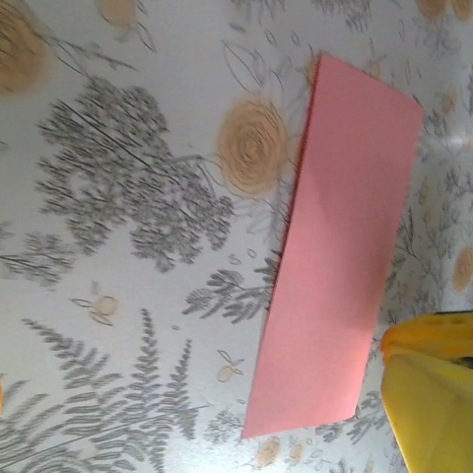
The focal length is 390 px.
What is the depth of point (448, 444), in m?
0.071
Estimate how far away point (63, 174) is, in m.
0.125
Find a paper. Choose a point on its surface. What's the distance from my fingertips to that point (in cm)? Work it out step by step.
Where the fingertips would meet: pixel (190, 377), depth ≈ 9.4 cm
Paper: pixel (342, 245), depth ≈ 21.6 cm
Forward = object depth − fingertip depth = 21.6 − 9.4 = 12.2 cm
Right of the fingertips ≈ 8.8 cm
Down from the fingertips ≈ -2.9 cm
Distance = √(forward² + right² + down²) = √(12.2² + 8.8² + (-2.9)²) = 15.3 cm
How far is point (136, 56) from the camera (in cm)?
13.2
